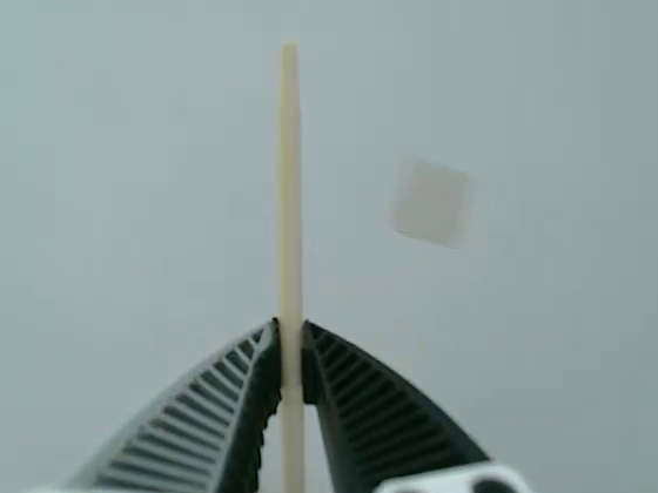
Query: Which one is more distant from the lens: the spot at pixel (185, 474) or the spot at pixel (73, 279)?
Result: spot at pixel (73, 279)
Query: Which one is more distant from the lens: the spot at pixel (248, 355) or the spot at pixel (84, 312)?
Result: spot at pixel (84, 312)
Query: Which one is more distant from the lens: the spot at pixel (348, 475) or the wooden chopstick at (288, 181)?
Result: wooden chopstick at (288, 181)
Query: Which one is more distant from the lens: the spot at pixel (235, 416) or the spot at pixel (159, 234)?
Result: spot at pixel (159, 234)
